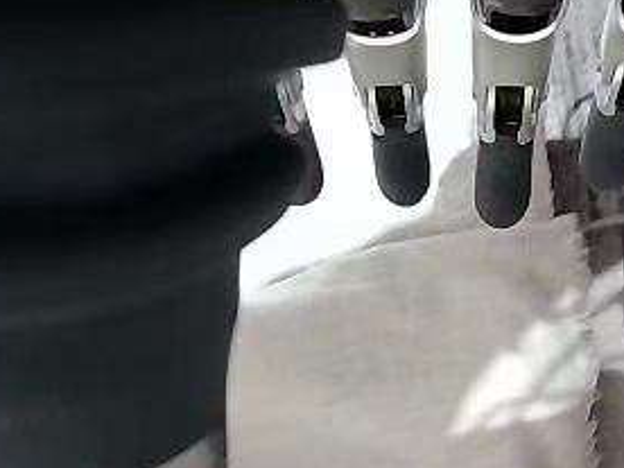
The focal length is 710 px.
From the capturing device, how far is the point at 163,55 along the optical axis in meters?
0.07

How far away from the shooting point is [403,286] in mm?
370

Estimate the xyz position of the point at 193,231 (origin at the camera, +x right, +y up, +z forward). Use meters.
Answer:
(-0.012, 0.000, 0.076)

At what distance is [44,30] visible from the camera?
63mm

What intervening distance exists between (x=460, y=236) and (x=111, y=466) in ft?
1.04

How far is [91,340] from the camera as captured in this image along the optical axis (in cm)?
7.5

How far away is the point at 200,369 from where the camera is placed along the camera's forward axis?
0.09m

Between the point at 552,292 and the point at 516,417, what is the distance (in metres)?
0.08

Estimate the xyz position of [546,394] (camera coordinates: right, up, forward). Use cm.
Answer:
(14.4, -9.7, 41.7)

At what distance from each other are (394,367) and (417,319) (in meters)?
0.03

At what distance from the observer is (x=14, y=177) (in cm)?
6.6

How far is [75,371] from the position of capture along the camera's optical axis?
7.6cm

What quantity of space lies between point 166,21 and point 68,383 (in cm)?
3.7

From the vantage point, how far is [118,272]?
0.238ft

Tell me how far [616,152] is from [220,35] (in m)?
0.13

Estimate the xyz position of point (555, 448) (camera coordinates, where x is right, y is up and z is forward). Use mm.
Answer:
(155, -135, 425)

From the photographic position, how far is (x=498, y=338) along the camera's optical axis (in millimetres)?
396
